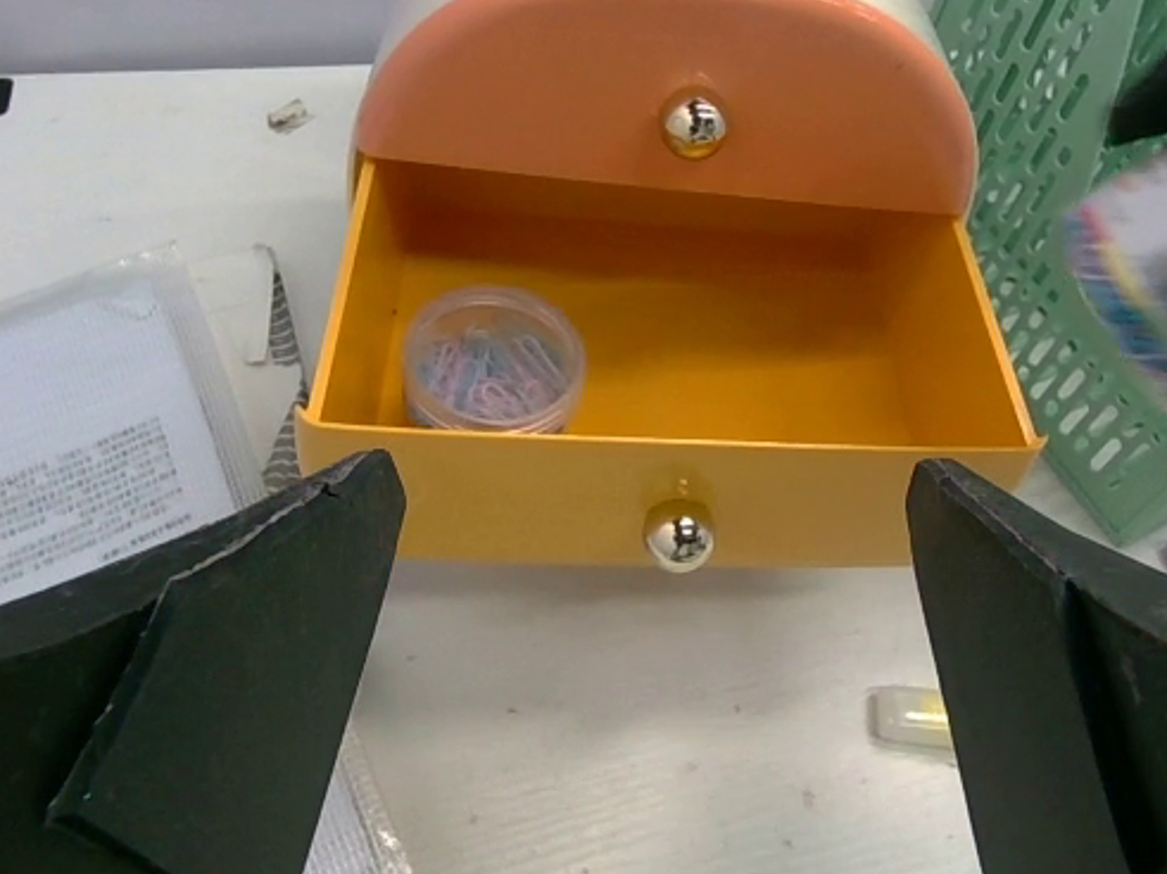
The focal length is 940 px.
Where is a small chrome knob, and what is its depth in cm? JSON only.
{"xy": [692, 124], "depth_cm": 29.1}
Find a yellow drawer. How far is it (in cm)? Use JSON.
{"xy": [783, 352], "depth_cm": 39.1}
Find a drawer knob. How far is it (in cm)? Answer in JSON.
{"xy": [678, 530], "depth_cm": 28.5}
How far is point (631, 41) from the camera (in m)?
0.283
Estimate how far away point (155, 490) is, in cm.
39.4
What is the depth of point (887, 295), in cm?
40.2
